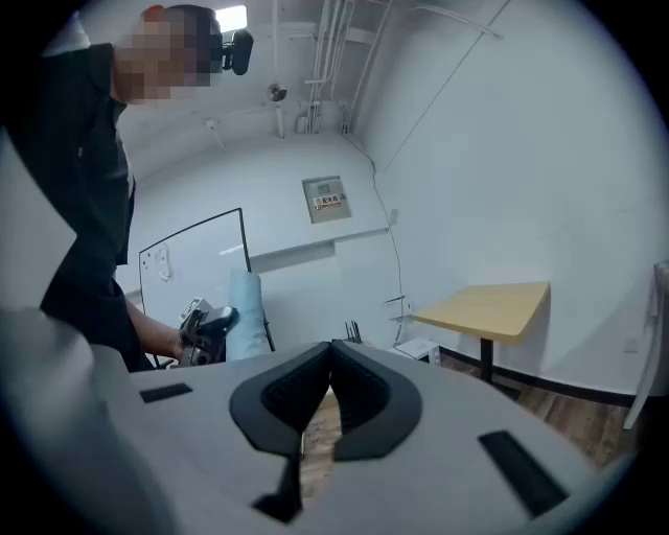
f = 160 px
Q1. Find the depth of the surface at [309, 336]. Answer in meters. Answer in a sentence.
A1. I'd say 1.59 meters.

Q2. How far away from the viewer does the surface at [323, 219] sit (meters)? Tell me briefly.
A2. Estimated at 1.68 meters.

Q3. Not the pixel distance, the real one: how far is the surface at [418, 224] from the surface at [451, 346] (meters)? Tell me briefly.
A3. Around 1.24 meters.

Q4. Which one is farther, camera-wise: the surface at [332, 165] or the surface at [451, 346]? Tell me briefly.
A4. The surface at [332, 165].

Q5. Who's farther from the camera here, the surface at [418, 224] or the surface at [351, 333]? Answer in a sentence.
A5. The surface at [351, 333] is the farther one.

Q6. How far apart are the surface at [385, 155] and the surface at [332, 165] in real space, point to point (meters)? Tell me briefly.
A6. Roughly 0.63 meters in a straight line.

Q7. What's the range from the camera to the surface at [385, 155] (meters)? Answer in a sentence.
A7. The surface at [385, 155] sits about 1.54 meters away.

